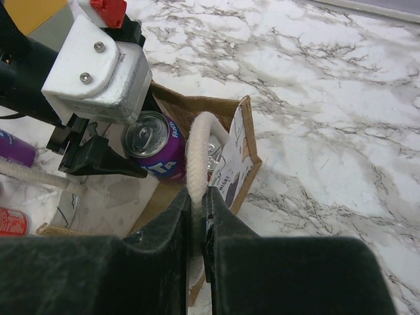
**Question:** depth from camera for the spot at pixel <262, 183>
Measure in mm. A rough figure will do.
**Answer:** 374mm.

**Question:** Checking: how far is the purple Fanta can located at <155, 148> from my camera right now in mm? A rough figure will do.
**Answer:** 267mm.

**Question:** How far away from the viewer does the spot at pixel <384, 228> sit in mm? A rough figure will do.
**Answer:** 326mm.

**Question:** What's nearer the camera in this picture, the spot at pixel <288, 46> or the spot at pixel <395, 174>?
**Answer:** The spot at pixel <395, 174>.

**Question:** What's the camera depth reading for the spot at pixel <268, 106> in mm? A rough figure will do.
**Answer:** 419mm.

